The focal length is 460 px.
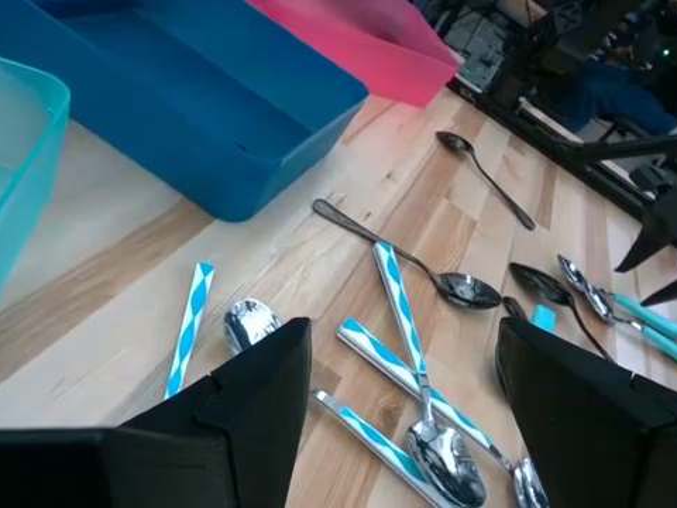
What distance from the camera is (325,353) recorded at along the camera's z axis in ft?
0.944

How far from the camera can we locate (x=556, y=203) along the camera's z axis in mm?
591

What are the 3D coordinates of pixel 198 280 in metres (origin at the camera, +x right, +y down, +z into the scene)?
(-0.082, 0.015, 0.274)

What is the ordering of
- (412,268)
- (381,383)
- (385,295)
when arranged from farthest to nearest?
(412,268)
(385,295)
(381,383)

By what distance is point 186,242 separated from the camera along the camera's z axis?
0.301 m

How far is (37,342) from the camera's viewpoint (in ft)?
0.736

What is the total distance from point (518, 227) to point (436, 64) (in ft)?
0.733

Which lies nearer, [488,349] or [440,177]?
[488,349]

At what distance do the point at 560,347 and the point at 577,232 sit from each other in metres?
0.548

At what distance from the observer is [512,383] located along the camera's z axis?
95mm

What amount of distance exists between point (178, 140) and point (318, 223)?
0.122 m

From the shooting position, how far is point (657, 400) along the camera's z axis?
0.206 ft

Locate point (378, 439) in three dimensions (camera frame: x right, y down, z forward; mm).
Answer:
(23, 104, 254)

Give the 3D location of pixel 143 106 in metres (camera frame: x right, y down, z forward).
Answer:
(-0.120, -0.091, 0.288)

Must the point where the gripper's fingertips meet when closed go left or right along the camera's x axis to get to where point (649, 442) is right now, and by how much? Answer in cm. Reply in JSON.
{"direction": "right", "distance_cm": 2.4}

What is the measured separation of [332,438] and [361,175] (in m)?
0.258

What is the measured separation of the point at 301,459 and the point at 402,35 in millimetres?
627

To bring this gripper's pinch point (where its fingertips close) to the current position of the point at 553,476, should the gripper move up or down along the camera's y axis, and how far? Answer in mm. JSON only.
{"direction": "down", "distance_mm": 20}

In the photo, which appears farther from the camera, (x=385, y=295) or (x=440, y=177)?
(x=440, y=177)

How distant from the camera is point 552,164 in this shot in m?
0.677

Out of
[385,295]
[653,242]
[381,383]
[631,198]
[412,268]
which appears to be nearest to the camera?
[381,383]

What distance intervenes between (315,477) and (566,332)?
0.937ft

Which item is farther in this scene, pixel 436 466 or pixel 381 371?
pixel 381 371

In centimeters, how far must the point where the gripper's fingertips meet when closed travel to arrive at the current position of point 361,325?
20.9

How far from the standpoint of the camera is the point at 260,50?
42.8 centimetres

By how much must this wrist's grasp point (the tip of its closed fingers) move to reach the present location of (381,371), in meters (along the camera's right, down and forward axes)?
(0.012, 0.056, 0.187)

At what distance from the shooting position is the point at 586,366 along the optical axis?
0.076 metres
